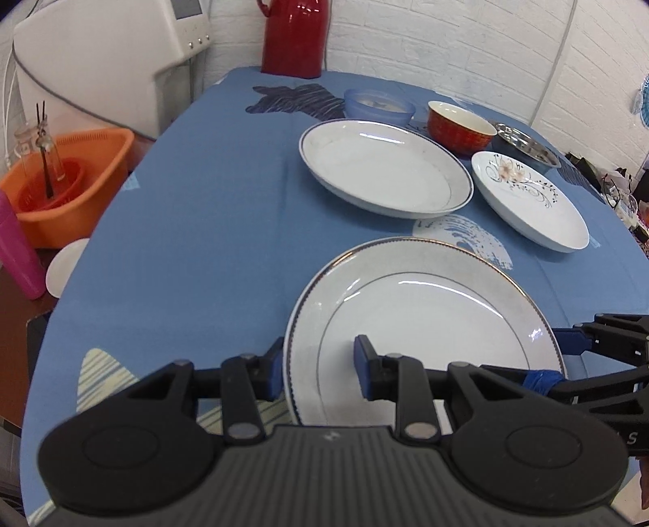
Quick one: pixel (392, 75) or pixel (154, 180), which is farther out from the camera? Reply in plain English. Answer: Of pixel (154, 180) and pixel (392, 75), the one farther from the camera is pixel (392, 75).
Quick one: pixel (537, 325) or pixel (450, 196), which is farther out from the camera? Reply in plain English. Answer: Of pixel (450, 196) and pixel (537, 325), the one farther from the camera is pixel (450, 196).
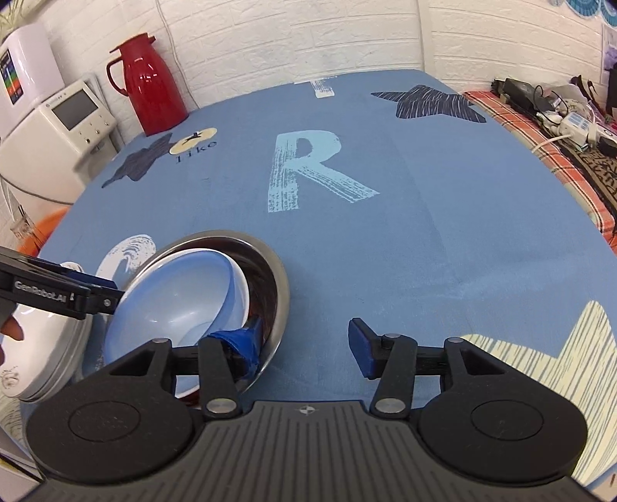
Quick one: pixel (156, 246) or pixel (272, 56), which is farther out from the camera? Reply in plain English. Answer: Of pixel (272, 56) and pixel (156, 246), the one farther from the camera is pixel (272, 56).
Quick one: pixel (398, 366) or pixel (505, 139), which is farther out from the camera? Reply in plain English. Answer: Of pixel (505, 139) and pixel (398, 366), the one farther from the camera is pixel (505, 139).
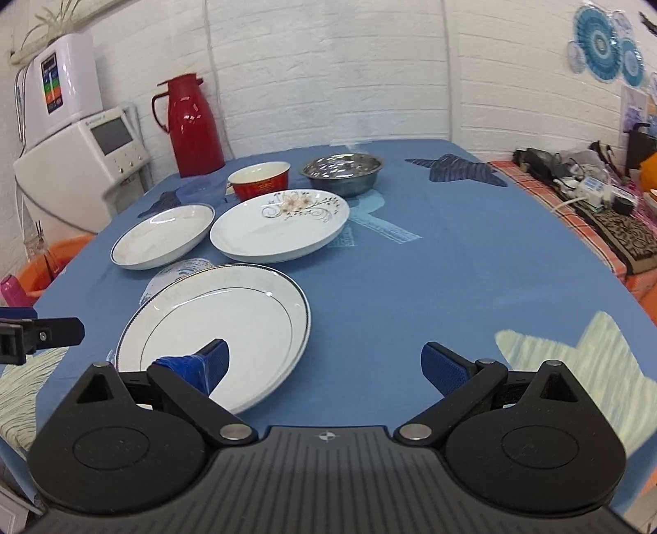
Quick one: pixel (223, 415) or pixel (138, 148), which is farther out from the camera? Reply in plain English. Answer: Of pixel (138, 148) and pixel (223, 415), the one farther from the camera is pixel (138, 148).
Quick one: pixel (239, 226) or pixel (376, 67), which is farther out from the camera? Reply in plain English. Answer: Of pixel (376, 67) and pixel (239, 226), the one farther from the camera is pixel (376, 67).
